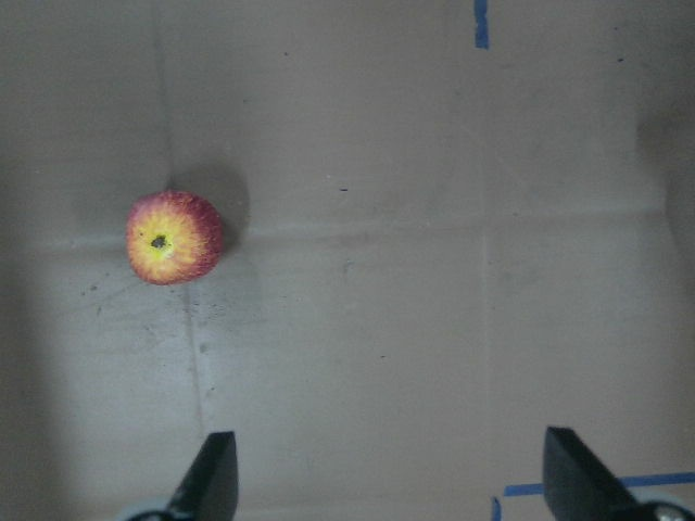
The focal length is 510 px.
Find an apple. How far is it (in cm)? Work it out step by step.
Pixel: (175, 227)
Opposite edges: (126, 237), (222, 237)
Span in the image = 222 − 126 = 96 px
True span ≈ 6.4 cm
Distance = focal length × true span ÷ span in the image = 510 × 6.4 ÷ 96 = 34.0 cm
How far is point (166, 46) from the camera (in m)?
0.39
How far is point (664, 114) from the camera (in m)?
0.40
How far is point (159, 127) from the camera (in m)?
0.40
